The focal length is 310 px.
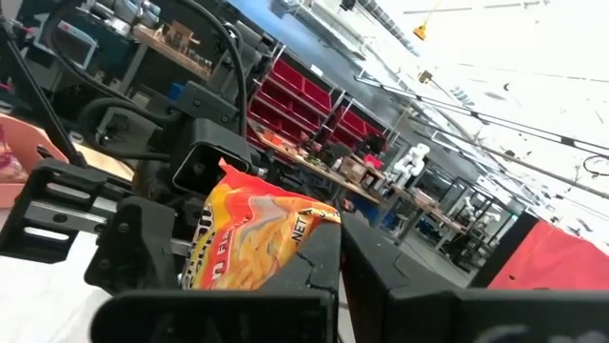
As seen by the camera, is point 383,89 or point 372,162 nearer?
point 372,162

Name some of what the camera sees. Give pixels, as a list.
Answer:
- packet (252, 242)

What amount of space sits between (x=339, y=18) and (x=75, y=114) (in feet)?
11.373

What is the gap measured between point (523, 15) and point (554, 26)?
12.07 inches

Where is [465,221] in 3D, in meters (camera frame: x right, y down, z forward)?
(2.637, 0.796, 5.060)

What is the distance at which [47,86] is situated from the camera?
2131 mm

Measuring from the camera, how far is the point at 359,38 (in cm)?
449.0

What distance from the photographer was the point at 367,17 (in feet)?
14.158

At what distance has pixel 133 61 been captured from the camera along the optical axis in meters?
2.300

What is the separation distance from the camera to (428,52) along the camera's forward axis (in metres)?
4.617

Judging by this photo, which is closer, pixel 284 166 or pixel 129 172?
pixel 129 172

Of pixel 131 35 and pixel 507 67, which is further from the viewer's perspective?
pixel 507 67

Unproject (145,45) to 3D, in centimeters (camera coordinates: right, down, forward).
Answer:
(-119.1, -94.5, 225.9)

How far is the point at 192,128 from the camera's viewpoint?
0.759ft

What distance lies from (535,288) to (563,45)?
2628 mm

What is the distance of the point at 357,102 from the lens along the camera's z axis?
191.85 inches

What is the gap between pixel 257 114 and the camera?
416.3cm

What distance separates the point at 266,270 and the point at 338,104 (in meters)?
4.713
